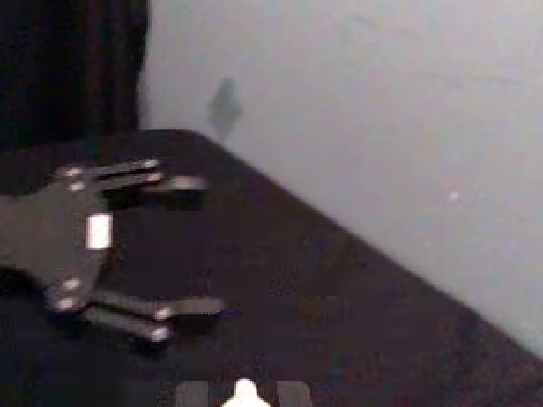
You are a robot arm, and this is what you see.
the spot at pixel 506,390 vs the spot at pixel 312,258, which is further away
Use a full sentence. Comparing the spot at pixel 312,258 and the spot at pixel 506,390, the more distant object is the spot at pixel 312,258.
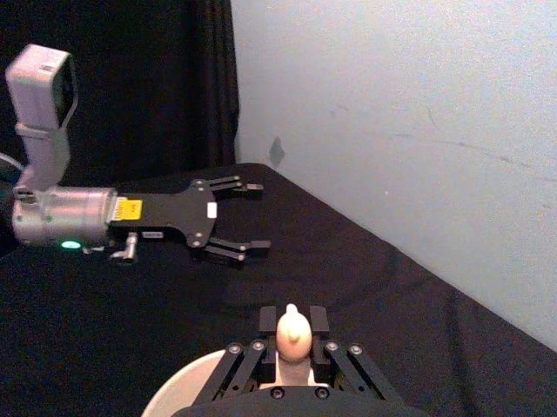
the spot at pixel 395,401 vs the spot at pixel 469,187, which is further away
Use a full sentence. Comparing the spot at pixel 469,187 and the spot at pixel 395,401, the more distant object is the spot at pixel 469,187.
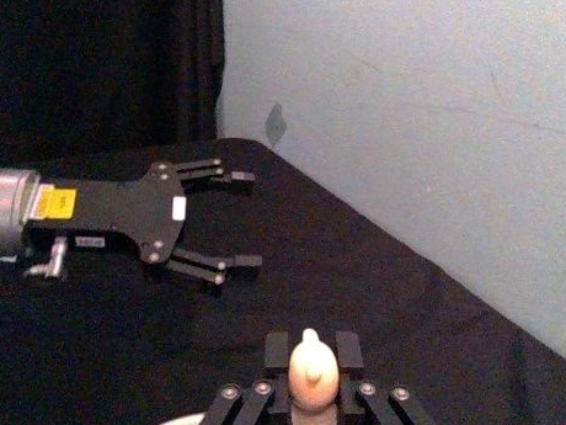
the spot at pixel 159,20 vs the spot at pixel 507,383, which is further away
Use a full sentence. Comparing the spot at pixel 507,383 and the spot at pixel 159,20, the more distant object is the spot at pixel 159,20.
